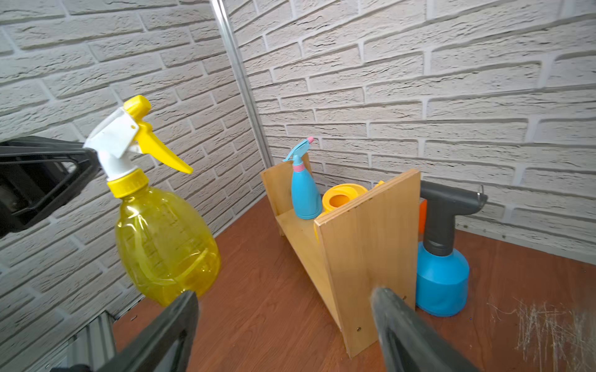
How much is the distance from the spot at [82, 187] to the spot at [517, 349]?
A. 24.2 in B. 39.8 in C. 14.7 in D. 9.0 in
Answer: A
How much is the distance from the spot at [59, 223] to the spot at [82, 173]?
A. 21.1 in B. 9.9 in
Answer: A
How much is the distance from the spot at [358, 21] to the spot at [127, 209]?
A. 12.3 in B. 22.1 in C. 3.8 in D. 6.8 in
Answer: B
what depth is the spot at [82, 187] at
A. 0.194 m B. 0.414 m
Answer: A
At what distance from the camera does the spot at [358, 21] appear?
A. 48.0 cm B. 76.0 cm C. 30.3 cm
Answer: A
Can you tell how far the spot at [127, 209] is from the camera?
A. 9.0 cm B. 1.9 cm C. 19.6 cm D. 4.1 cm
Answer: C
